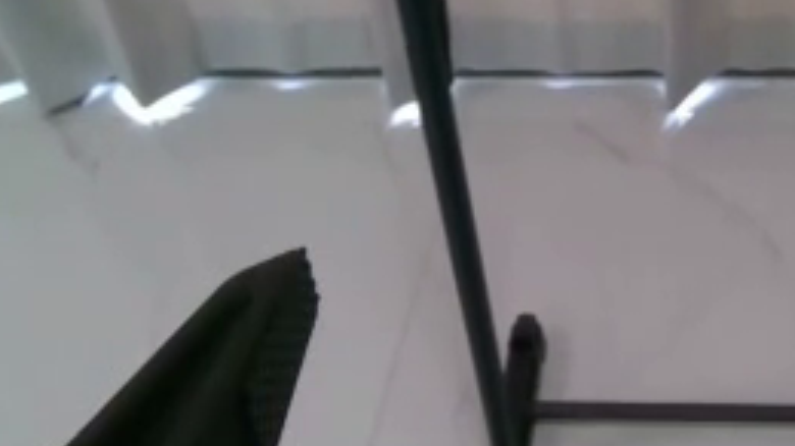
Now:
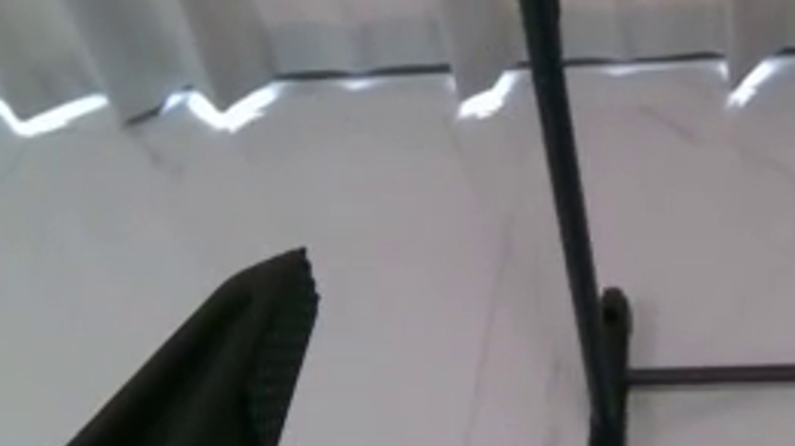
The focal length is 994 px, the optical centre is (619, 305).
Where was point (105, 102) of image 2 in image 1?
[25, 90]
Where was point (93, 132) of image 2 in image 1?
[11, 121]
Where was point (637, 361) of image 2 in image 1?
[547, 393]
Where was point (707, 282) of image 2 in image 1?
[627, 311]
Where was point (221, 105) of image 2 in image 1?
[145, 100]
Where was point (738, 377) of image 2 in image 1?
[649, 413]
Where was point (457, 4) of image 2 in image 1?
[390, 9]
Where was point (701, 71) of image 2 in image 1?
[640, 89]
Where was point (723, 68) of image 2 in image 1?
[661, 87]
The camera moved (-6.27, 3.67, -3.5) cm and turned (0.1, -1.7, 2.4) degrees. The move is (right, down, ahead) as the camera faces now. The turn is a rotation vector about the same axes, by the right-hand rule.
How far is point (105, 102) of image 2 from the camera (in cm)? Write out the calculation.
In image 1: (25, 90)
Lens distortion: too large to triangulate
Estimated depth ≈ 160.6 cm
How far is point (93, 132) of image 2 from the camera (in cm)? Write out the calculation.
In image 1: (11, 121)
Lens distortion: too large to triangulate
Estimated depth ≈ 158.3 cm
